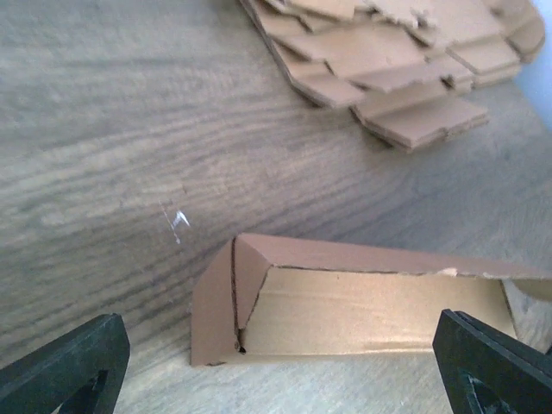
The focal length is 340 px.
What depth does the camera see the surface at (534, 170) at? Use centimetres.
Approximately 48.2cm.
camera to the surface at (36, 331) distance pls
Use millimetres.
Close to 184mm.
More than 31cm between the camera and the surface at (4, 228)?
no
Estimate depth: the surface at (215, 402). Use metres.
It's roughly 0.207m from the lens.
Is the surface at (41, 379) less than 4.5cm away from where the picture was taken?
no
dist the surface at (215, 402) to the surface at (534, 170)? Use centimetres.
Close to 52.2cm.
